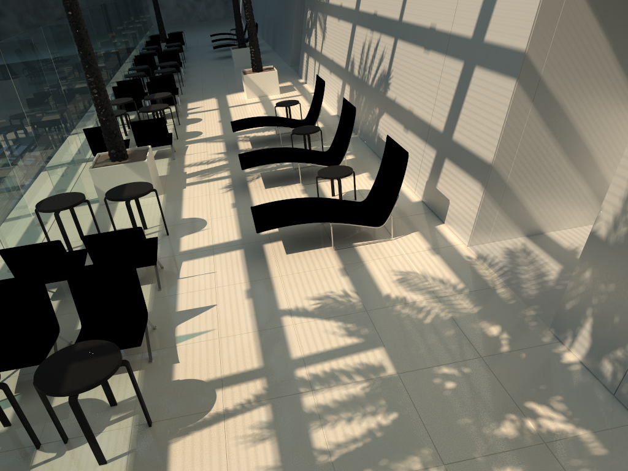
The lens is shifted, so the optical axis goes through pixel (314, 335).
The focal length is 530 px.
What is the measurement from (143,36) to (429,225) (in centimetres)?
2101

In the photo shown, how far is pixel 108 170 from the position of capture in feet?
30.4

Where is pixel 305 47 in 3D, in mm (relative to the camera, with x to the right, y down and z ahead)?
(-284, -9174, 17063)

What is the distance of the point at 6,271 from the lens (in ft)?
23.0

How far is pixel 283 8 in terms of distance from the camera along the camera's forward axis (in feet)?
69.4

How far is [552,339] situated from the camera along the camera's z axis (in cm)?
519

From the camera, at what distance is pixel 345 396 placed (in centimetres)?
482

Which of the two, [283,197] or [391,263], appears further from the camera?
[283,197]

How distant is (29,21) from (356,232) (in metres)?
42.3

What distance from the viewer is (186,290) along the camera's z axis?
6.71 m

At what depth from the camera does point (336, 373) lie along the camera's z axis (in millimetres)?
5099

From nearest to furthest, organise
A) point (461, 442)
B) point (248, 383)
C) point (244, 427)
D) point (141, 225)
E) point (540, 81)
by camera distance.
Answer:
point (461, 442) → point (244, 427) → point (248, 383) → point (540, 81) → point (141, 225)

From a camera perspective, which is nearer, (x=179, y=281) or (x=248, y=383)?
(x=248, y=383)

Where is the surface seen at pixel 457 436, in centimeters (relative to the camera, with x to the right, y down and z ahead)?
(116, 82, 430)

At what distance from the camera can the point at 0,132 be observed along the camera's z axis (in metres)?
7.64

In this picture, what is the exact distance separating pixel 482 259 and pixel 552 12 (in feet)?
8.73

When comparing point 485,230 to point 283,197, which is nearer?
point 485,230

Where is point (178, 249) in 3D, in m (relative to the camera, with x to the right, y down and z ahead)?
(-1.96, -1.24, 7.73)

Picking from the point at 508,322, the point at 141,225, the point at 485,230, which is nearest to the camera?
the point at 508,322

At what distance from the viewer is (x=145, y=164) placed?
9.33 m

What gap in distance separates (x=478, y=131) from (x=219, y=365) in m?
4.31

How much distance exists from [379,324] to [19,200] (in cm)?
483

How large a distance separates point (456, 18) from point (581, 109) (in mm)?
2266
